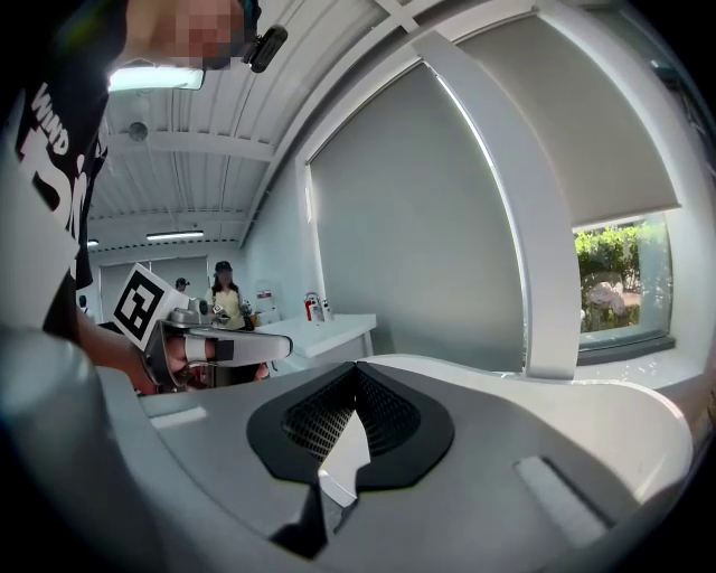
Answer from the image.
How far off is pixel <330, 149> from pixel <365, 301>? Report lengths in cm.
144.9

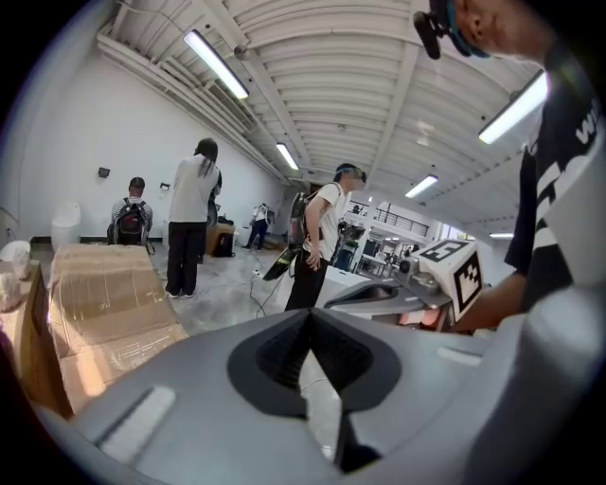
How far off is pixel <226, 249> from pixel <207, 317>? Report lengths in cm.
167.1

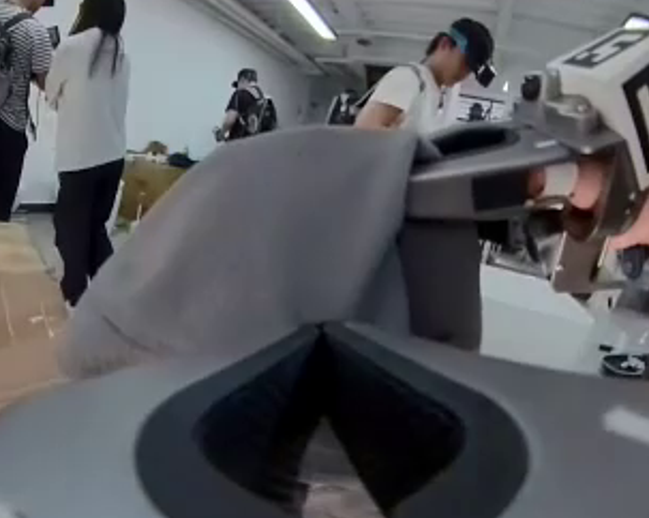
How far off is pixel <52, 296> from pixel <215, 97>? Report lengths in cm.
336.5

